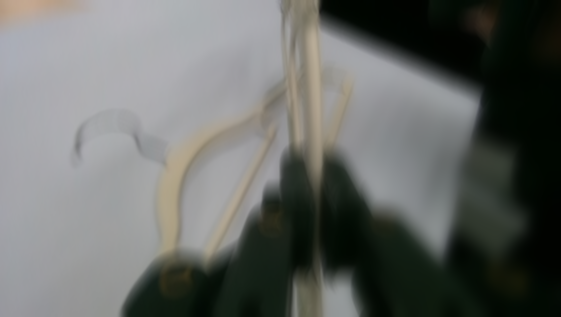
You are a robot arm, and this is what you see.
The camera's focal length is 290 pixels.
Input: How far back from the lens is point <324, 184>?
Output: About 9.0cm from the camera.
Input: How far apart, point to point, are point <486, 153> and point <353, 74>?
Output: approx 143.1cm
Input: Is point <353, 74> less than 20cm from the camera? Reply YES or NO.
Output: NO
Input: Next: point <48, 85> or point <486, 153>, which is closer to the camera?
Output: Closer: point <48, 85>
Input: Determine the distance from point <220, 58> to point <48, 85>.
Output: I'd say 17.4cm.
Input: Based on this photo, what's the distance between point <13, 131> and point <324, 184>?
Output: It comes to 27.5cm.
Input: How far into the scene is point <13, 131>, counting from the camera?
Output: Point <13, 131> sits about 23.4cm away.
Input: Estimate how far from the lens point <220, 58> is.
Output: About 34.8cm.
